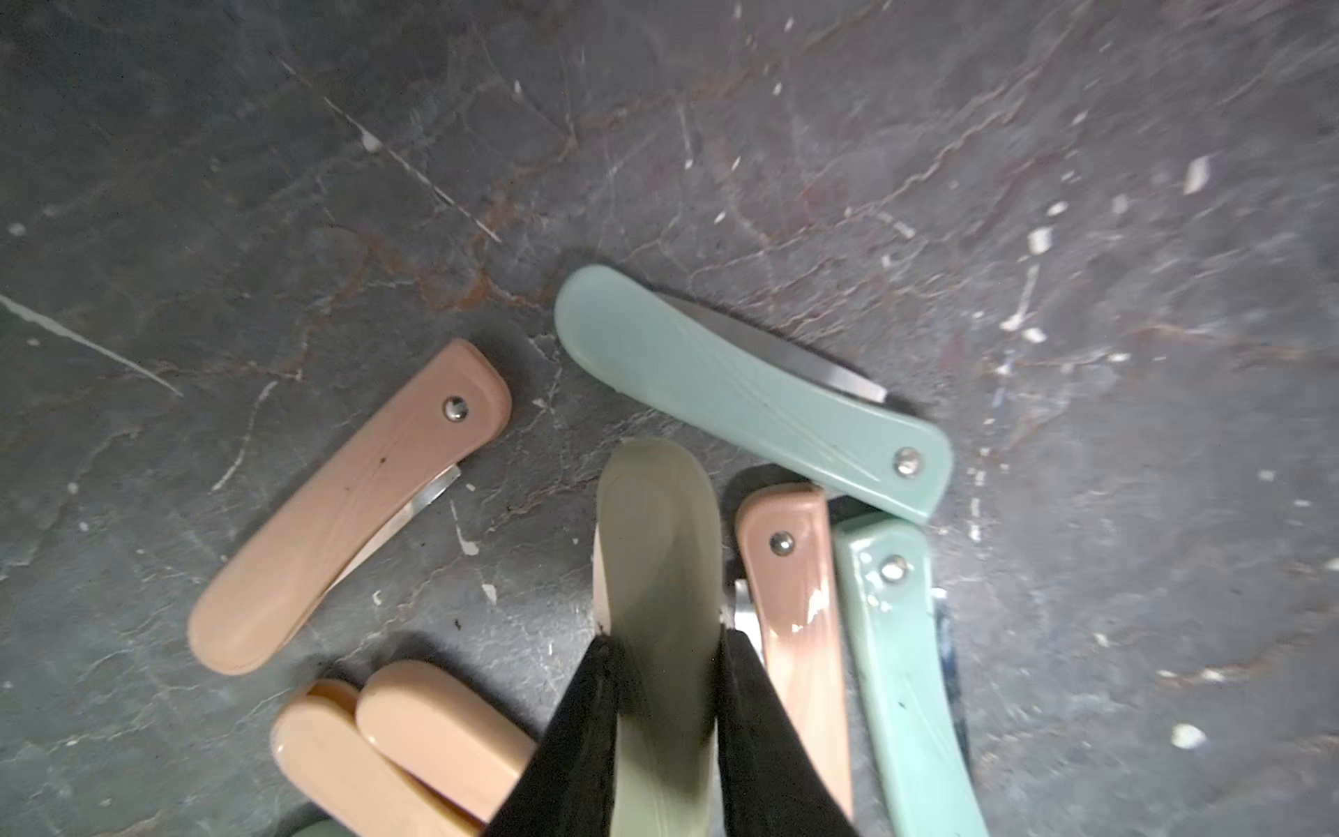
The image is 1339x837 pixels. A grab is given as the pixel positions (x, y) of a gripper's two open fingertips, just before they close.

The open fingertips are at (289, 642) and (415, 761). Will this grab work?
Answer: No

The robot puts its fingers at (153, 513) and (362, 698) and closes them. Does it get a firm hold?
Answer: No

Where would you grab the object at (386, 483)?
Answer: [[292, 438], [422, 575]]

